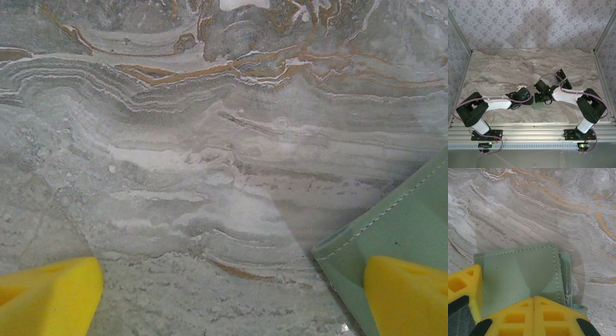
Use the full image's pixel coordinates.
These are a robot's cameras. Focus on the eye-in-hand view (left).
How far would the fingers have to move in a straight line to touch the card holder seen at [399, 224] in mm? Answer in a sentence. The card holder seen at [399, 224] is located 62 millimetres from the end effector's fingertips.
